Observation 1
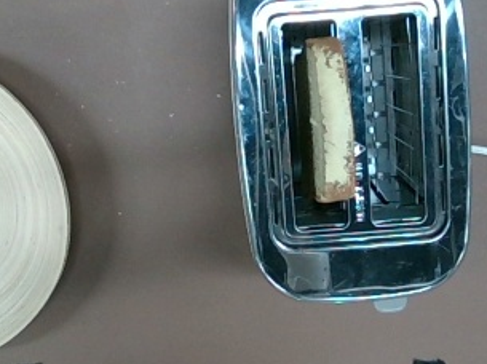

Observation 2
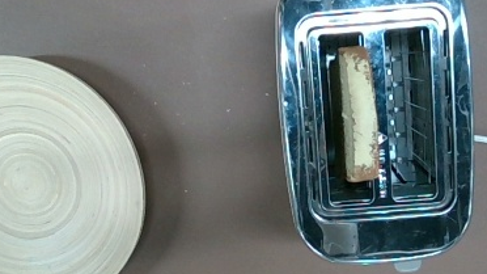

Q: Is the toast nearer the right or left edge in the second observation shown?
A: Right.
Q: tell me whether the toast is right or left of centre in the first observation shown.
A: Right.
